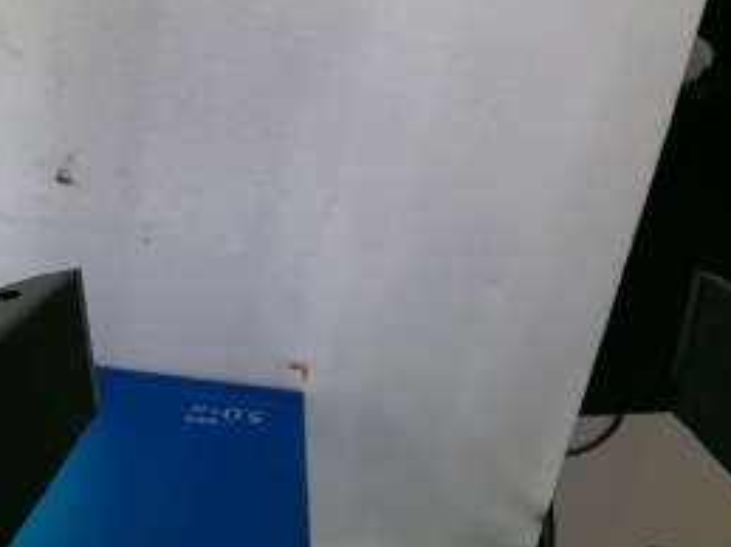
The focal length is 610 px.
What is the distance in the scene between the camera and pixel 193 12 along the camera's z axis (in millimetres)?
240

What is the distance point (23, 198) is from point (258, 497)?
0.526 feet

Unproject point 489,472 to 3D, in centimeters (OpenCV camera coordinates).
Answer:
(6.5, 10.5, 32.5)

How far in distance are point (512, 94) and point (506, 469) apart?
189mm

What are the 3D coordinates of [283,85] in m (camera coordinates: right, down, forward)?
(-0.034, -0.077, 0.252)

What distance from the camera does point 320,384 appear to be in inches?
11.69

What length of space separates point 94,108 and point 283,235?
0.309 feet

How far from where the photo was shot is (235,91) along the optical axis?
9.87 inches

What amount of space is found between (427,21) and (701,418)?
200 millimetres

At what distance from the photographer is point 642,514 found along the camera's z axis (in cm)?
119.2

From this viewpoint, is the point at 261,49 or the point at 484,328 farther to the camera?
the point at 484,328

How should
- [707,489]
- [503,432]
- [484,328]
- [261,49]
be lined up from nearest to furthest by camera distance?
[261,49], [484,328], [503,432], [707,489]

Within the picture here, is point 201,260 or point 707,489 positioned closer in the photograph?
point 201,260

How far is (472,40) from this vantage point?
0.255 meters

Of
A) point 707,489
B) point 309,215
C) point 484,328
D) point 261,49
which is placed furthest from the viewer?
point 707,489

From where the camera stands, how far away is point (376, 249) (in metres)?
0.279

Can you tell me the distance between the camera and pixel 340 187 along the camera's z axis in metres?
0.268

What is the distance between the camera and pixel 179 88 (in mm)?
247

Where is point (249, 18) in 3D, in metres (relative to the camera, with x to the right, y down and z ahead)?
(-0.046, -0.102, 0.243)

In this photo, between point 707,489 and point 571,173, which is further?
point 707,489

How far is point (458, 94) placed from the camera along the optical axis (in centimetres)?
26.1

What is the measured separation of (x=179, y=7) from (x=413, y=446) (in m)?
0.230

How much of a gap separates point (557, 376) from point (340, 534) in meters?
0.141
